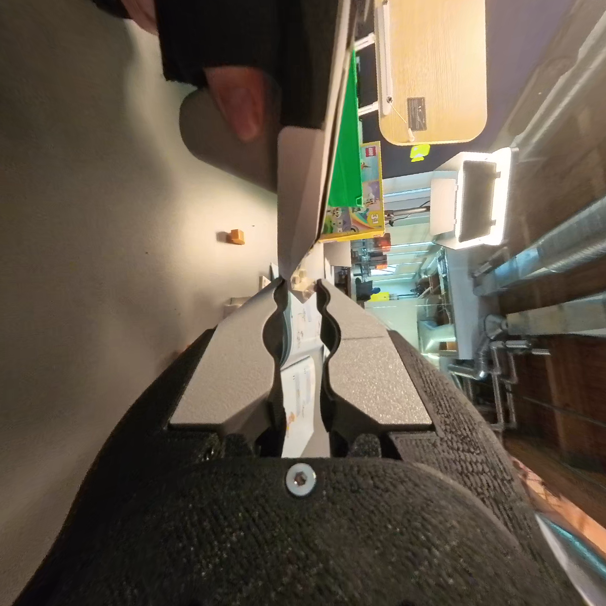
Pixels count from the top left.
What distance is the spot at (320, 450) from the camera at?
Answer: 47.9 centimetres
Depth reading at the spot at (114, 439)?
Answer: 6.1 centimetres
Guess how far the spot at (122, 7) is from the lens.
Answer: 10.5 centimetres
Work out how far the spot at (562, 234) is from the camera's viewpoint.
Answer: 250.8 centimetres
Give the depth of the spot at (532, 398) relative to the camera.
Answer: 391.6 centimetres
